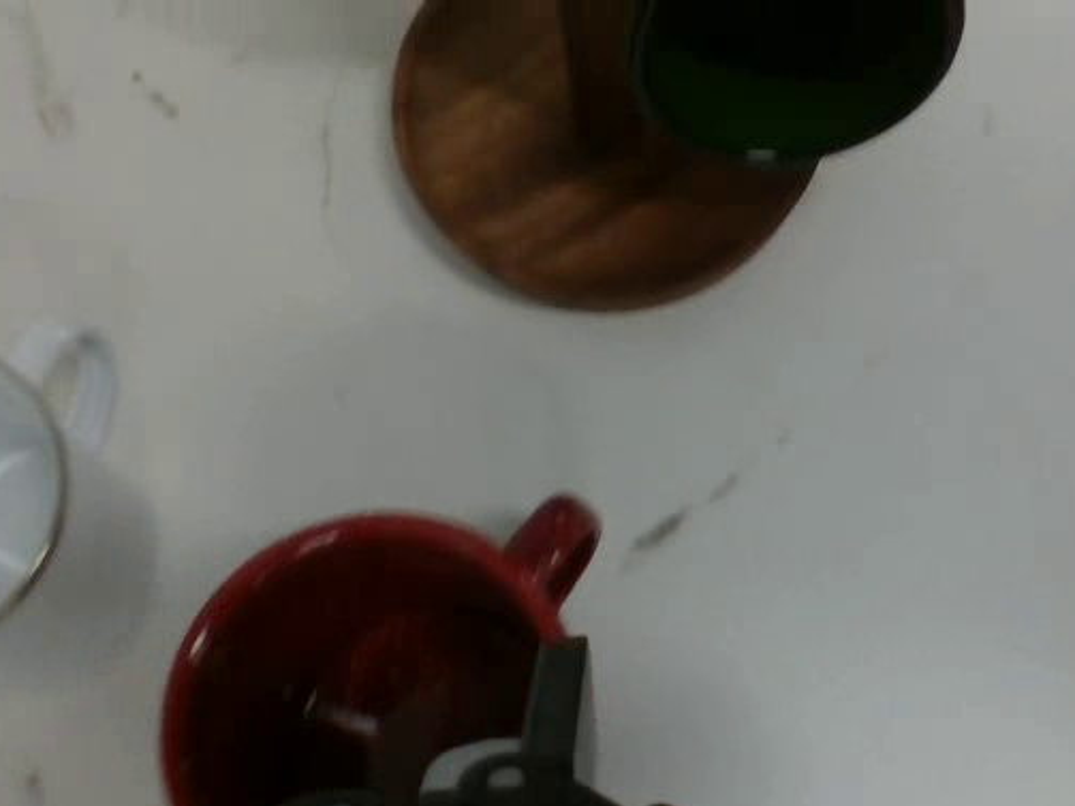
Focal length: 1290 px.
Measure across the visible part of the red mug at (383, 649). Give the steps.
Actual size ≈ 12.7 cm
Edge pixels: (163, 766), (596, 538)
Size in the image = √((596 - 163)² + (766 - 538)²) = 489 px
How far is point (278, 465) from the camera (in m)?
0.41
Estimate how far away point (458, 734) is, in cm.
38.5
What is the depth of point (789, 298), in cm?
43.0
